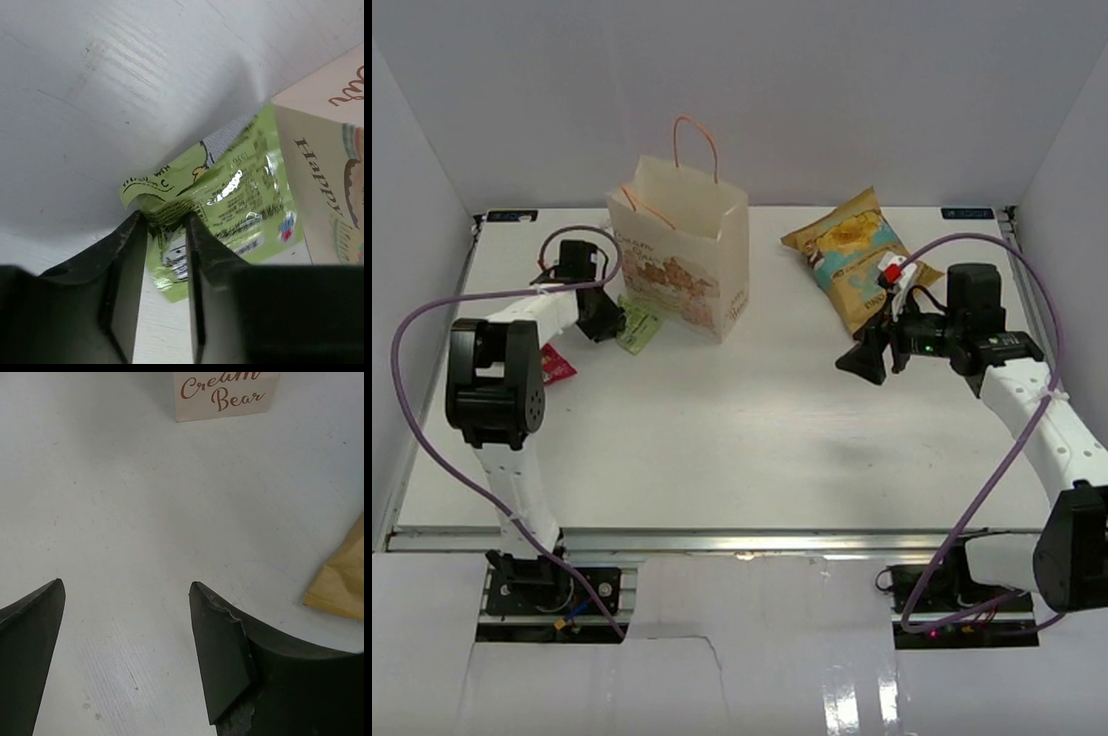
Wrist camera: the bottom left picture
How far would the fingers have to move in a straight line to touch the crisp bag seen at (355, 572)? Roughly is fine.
24cm
